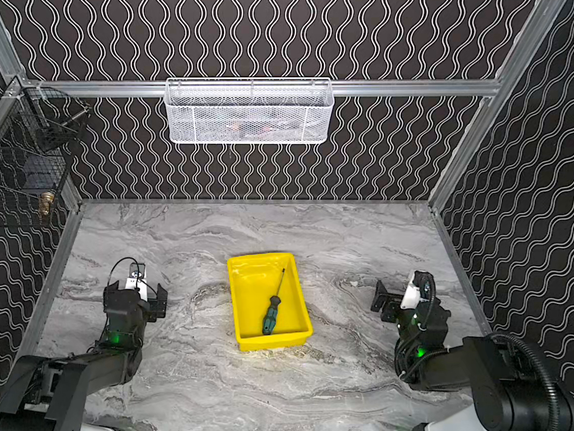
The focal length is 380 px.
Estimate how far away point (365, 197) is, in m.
1.263
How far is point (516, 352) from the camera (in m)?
0.538
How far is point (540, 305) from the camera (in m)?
0.819
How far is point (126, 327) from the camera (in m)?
0.706
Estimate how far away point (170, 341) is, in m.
0.931
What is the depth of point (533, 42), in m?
0.848
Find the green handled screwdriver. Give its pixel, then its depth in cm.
(269, 322), 92.7 cm
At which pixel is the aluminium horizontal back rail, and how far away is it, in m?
(29, 88), 0.927 m
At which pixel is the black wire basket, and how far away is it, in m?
(23, 167), 0.930 m
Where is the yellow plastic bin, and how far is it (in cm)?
(254, 280), 104.1 cm
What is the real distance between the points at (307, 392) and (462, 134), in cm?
83.2
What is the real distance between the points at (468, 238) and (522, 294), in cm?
25.7
